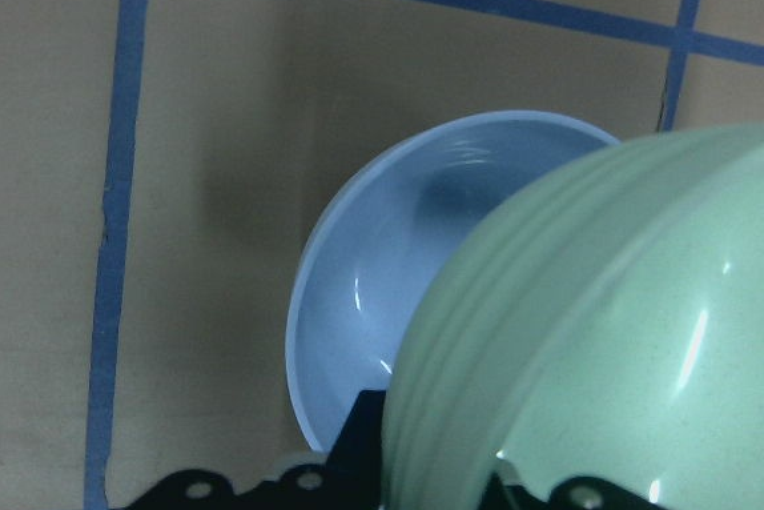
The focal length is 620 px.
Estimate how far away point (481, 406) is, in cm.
9.9
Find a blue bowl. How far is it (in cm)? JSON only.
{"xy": [378, 282], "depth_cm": 25.8}
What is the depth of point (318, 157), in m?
0.254
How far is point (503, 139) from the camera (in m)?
0.218
